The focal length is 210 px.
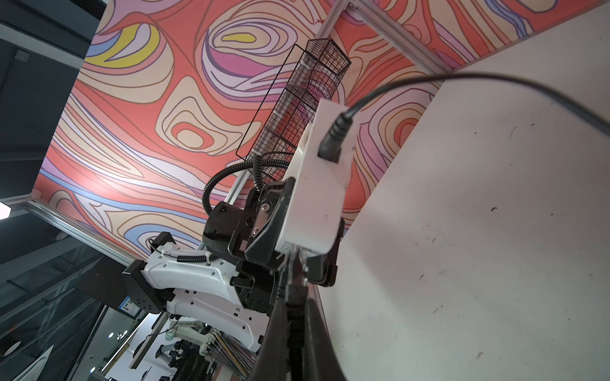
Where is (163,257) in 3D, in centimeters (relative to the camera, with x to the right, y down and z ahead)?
(-21.3, 10.5, 35.3)

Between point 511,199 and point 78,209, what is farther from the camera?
point 78,209

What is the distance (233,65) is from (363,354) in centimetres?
75.4

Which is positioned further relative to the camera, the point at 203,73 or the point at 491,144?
the point at 203,73

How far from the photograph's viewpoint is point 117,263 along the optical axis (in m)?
0.802

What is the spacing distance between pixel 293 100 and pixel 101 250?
779mm

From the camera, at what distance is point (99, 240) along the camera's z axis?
70.9 cm

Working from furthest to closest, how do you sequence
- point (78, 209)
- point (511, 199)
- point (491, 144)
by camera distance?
point (78, 209) → point (491, 144) → point (511, 199)

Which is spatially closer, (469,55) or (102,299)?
(469,55)

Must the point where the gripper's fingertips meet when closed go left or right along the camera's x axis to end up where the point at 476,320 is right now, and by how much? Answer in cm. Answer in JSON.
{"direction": "right", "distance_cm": 22.2}

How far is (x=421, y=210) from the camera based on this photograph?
0.433 m

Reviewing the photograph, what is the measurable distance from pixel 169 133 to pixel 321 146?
0.727 m

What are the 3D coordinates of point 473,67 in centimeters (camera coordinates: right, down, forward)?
(45.1, -28.6, 53.2)

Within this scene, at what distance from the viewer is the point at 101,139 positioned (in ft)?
2.217

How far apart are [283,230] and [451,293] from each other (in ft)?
1.080

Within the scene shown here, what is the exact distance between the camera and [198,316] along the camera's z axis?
0.398 metres

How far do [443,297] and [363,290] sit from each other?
0.598ft

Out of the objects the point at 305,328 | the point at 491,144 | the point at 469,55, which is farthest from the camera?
the point at 469,55

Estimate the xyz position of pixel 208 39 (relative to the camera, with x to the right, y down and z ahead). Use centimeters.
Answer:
(-25.3, -42.3, 64.0)

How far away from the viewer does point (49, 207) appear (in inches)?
27.56

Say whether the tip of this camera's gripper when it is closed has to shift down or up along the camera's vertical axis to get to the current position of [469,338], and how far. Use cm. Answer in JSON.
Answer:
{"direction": "down", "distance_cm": 11.5}

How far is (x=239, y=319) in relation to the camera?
1.317ft

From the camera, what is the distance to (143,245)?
29.10 inches

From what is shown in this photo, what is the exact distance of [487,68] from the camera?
0.479m

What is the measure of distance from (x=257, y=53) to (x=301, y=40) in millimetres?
141

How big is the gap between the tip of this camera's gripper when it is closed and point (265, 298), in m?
0.218

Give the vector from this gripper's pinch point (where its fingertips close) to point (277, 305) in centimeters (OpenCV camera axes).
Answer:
(-0.5, -0.6, -0.7)
